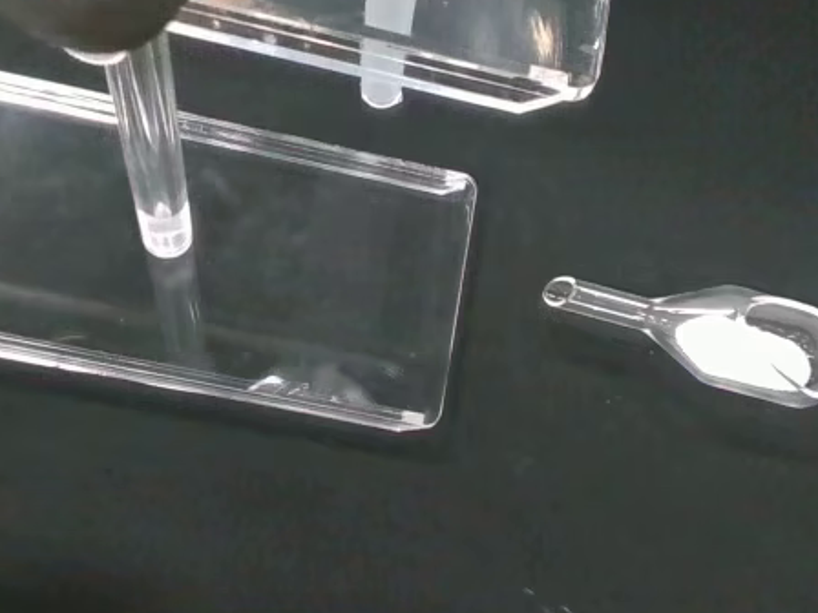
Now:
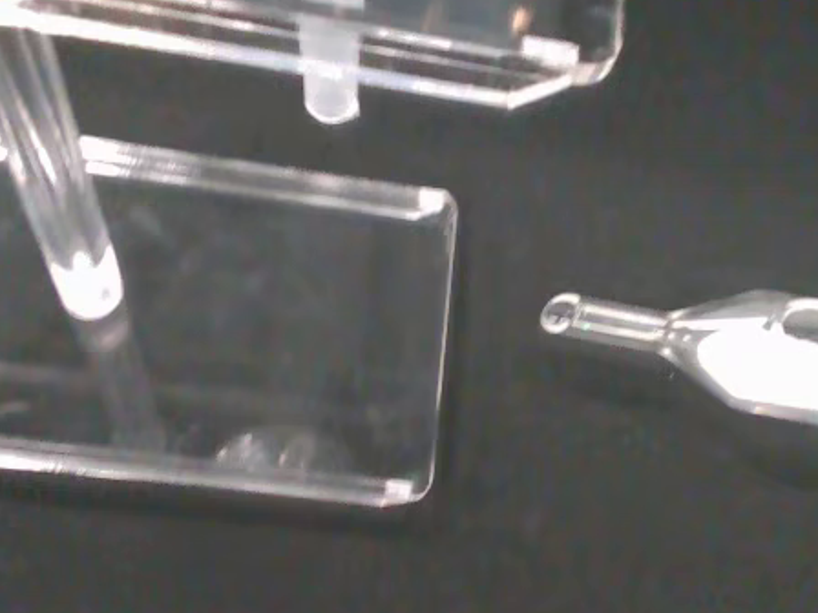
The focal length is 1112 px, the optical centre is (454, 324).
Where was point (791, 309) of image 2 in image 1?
[755, 303]
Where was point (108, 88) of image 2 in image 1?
[188, 64]
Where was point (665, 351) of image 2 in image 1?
[646, 330]
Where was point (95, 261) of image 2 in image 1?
[174, 211]
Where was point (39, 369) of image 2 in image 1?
[117, 298]
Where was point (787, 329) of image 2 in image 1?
[750, 320]
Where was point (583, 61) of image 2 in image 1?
[571, 84]
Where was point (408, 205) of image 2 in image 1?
[435, 183]
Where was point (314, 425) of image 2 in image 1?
[343, 365]
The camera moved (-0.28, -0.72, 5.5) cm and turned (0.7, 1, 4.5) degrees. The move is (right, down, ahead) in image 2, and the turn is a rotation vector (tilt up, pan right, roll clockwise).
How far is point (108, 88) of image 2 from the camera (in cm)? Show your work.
Match in image 1: (188, 64)
Lens distortion: small
With the camera's turn undone = (188, 64) rotated by (-0.7, -1, -4.5) degrees = (149, 100)
Disparity in x = 149 − 108 = 41 px
Pixels from centre = 149 − 454 = -305 px
Depth = (focal length × move right − pixels from centre × move ahead) / disparity = (1112 × (-0.28) − (-305) × 5.5) / 41 = (-311.36 − (-1677.5)) / 41 = 1366.14 / 41 = 33.3 cm
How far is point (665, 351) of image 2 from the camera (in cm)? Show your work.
Match in image 1: (646, 330)
Lens distortion: small
With the camera's turn undone = (646, 330) rotated by (-0.7, -1, -4.5) degrees = (627, 329)
Disparity in x = 627 − 665 = -38 px
Pixels from centre = 627 − 454 = 173 px
Depth = (focal length × move right − pixels from centre × move ahead) / disparity = (1112 × (-0.28) − 173 × 5.5) / (-38) = (-311.36 − 951.5) / (-38) = -1262.86 / (-38) = 33.2 cm
